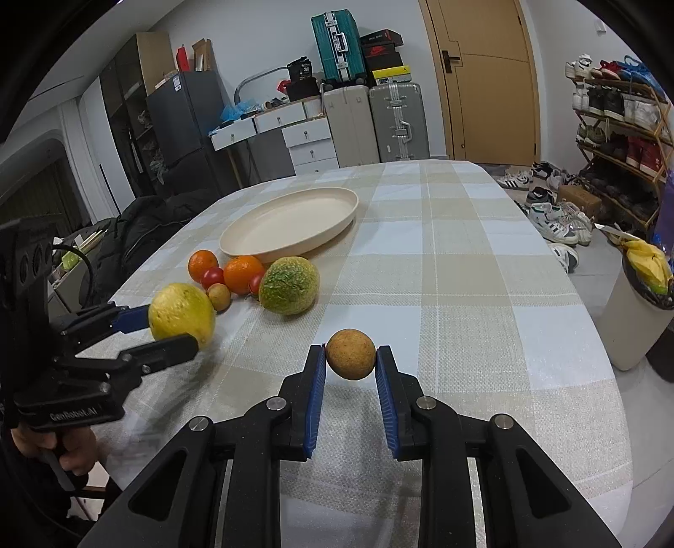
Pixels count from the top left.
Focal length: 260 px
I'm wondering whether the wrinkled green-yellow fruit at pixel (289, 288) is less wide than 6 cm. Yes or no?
yes
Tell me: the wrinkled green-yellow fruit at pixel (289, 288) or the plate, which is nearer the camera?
the wrinkled green-yellow fruit
